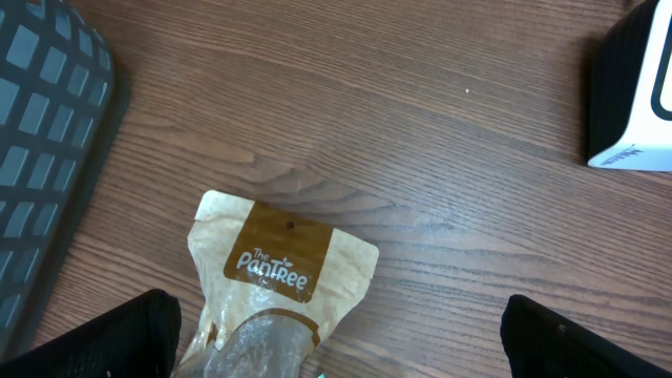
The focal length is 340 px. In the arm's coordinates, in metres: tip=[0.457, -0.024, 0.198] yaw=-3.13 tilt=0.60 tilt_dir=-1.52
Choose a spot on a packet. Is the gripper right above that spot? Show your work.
Packet: pixel (286, 268)
Where the gripper would land: (341, 264)
Offset right in the picture ≈ -0.041 m
Offset up in the picture ≈ -0.003 m
Picture right, in the arm's axes = (cos(yaw), sin(yaw)) = (cos(-3.13), sin(-3.13)) = (-1.000, -0.012)
Picture up, in the arm's axes = (-sin(yaw), cos(yaw)) = (0.012, -1.000)
Move = offset right · picture right + offset up · picture up = -0.041 · (-1.000, -0.012) + (-0.003) · (0.012, -1.000) = (0.041, 0.003) m
Target = tip + move = (0.457, -0.024) + (0.041, 0.003) = (0.498, -0.021) m
Distance to move = √(0.041² + 0.003²) = 0.041 m
Lined up (within 0.02 m)? 0.041 ≥ 0.02, so no
